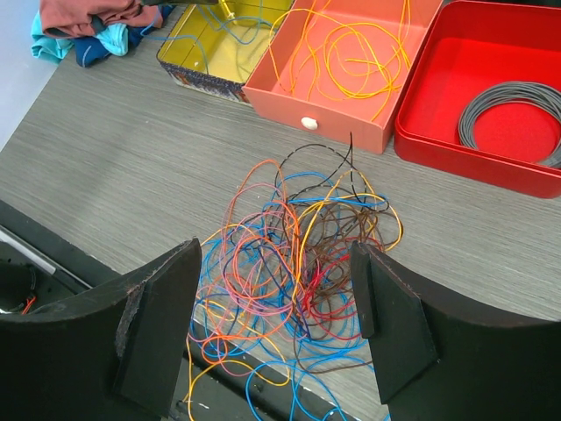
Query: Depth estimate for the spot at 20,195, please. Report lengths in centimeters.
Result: 56.5
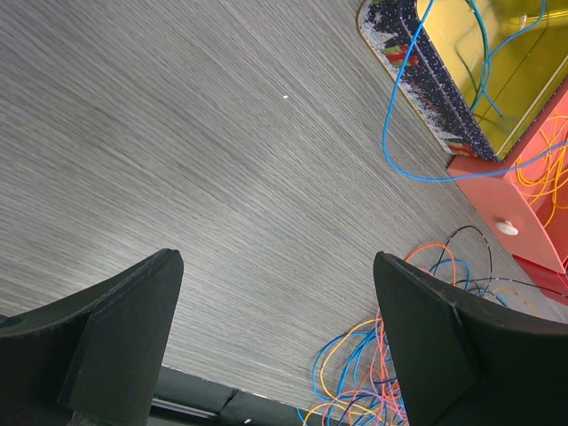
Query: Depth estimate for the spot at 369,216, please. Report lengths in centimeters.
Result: 31.7
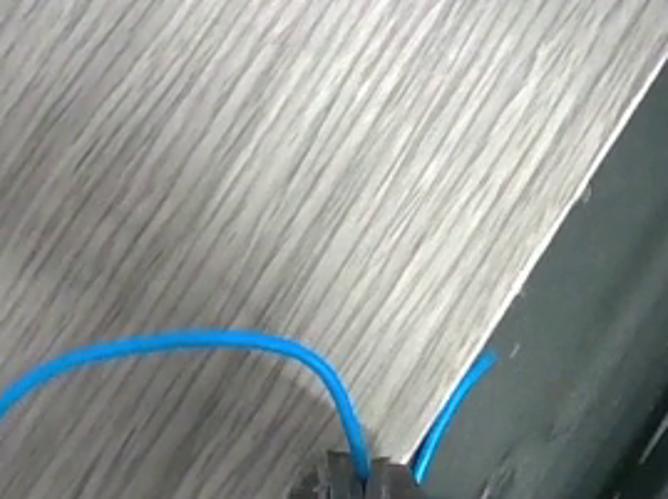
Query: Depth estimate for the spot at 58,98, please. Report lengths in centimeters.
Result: 14.6
